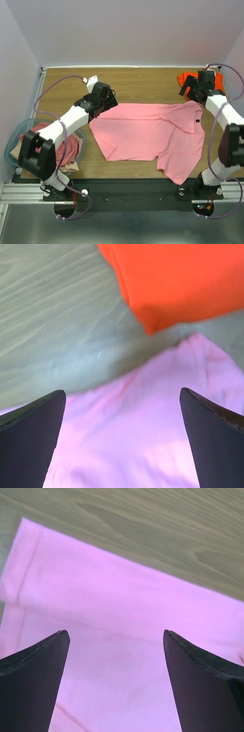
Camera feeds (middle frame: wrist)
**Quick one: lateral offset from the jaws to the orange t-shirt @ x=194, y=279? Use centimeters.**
Right: 5.7 centimeters

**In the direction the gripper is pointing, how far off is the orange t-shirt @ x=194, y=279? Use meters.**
0.074 meters

